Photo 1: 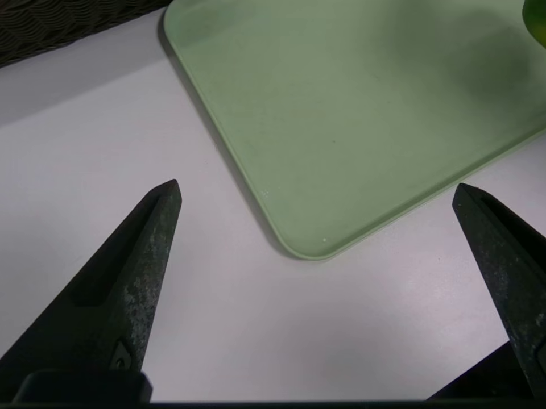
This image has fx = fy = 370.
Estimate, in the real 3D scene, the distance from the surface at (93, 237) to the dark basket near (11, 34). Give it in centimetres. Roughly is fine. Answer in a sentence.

Between the surface at (93, 237) and the dark basket near (11, 34), the distance is 16cm.

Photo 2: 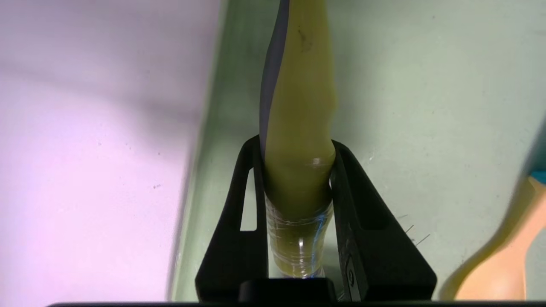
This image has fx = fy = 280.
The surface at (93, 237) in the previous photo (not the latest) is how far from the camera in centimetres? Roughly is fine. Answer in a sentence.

The surface at (93, 237) in the previous photo (not the latest) appears at a camera distance of 30cm.

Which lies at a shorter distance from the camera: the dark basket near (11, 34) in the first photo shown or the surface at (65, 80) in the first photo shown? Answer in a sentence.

Measured from the camera, the closer of the dark basket near (11, 34) in the first photo shown and the surface at (65, 80) in the first photo shown is the dark basket near (11, 34) in the first photo shown.

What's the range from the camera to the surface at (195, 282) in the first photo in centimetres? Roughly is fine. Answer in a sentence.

Along the camera's viewing axis, the surface at (195, 282) in the first photo is 30cm out.

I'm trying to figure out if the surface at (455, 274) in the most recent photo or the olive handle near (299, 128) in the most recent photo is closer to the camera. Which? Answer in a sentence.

Of the surface at (455, 274) in the most recent photo and the olive handle near (299, 128) in the most recent photo, the shallower in depth is the olive handle near (299, 128) in the most recent photo.

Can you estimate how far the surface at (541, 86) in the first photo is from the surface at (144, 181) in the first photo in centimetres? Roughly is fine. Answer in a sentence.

The real-world distance between the surface at (144, 181) in the first photo and the surface at (541, 86) in the first photo is approximately 40cm.

